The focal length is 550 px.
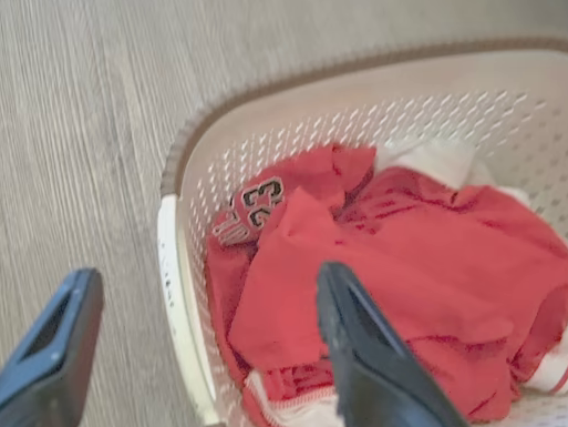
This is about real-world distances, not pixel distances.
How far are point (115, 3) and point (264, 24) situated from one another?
0.14 metres

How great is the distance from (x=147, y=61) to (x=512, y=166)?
0.31 m

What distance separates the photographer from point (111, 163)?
0.45m

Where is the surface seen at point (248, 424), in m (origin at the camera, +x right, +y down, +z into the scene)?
(-0.023, 0.131, 0.336)

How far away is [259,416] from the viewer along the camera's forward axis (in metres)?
0.36

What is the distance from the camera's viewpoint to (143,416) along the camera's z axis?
0.40 meters

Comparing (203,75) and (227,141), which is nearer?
(227,141)

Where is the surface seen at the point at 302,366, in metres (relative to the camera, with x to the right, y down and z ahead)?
(0.012, 0.101, 0.364)

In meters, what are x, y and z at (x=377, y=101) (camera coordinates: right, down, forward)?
(0.060, -0.074, 0.364)

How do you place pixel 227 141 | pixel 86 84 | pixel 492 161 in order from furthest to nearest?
1. pixel 86 84
2. pixel 492 161
3. pixel 227 141

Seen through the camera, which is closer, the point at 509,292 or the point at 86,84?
the point at 509,292

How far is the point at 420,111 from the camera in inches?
15.08

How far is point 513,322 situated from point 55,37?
43.9 cm

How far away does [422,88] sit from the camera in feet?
1.18

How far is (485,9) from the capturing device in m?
0.53

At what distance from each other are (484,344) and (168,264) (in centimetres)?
21.7

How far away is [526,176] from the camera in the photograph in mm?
414

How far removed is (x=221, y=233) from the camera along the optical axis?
391 millimetres

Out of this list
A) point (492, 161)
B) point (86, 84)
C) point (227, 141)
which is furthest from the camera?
point (86, 84)

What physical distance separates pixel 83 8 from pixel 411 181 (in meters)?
0.33

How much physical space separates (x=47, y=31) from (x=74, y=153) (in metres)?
0.12

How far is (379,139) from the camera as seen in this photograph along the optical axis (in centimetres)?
40.5

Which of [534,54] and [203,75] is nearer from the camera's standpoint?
[534,54]
